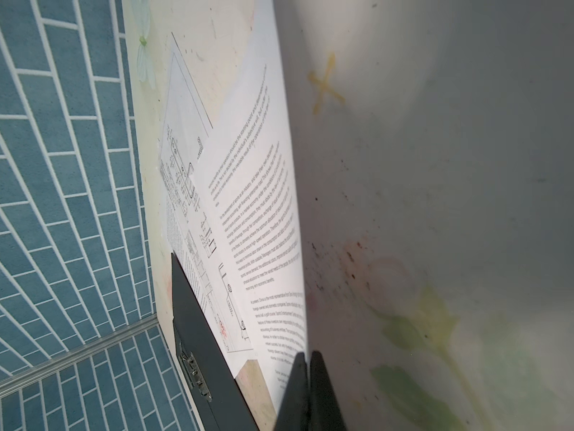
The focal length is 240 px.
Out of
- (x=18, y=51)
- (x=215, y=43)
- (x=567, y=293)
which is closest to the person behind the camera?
(x=567, y=293)

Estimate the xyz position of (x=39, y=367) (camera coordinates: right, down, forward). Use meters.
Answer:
(-0.770, 0.445, 0.803)

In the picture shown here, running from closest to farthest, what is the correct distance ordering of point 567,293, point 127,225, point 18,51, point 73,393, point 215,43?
point 567,293 → point 215,43 → point 18,51 → point 127,225 → point 73,393

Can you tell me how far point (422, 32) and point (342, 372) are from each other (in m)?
0.168

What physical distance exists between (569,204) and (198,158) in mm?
268

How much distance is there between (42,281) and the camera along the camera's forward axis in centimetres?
61.1

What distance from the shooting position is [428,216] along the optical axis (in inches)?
3.56

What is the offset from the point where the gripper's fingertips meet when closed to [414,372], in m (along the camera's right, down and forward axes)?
(0.055, 0.016, 0.016)

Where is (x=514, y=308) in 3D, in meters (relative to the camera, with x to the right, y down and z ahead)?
(0.076, 0.029, 0.073)

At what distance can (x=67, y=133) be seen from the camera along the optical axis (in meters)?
0.446

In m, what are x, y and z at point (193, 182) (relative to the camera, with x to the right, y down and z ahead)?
(-0.107, -0.035, 0.291)

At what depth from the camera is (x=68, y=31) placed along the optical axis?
364 mm

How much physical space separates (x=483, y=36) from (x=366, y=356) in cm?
13.9

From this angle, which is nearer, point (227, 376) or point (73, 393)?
point (227, 376)

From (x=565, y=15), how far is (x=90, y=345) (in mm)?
1202

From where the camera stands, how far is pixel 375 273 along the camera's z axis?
115 millimetres

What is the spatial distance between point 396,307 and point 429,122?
76mm

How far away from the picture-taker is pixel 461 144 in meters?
0.077

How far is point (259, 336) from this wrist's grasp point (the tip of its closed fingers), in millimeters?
159

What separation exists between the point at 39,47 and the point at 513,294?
54.9cm

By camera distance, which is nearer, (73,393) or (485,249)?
(485,249)

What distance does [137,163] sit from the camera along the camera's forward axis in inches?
21.65

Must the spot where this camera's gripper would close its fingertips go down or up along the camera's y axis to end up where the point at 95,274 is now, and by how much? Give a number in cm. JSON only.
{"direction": "down", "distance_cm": 9.5}

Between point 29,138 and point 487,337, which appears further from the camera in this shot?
point 29,138

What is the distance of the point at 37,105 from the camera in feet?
1.318

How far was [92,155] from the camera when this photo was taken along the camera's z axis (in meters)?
0.490

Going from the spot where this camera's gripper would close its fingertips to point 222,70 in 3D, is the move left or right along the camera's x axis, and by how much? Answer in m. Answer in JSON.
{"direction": "left", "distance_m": 0.053}
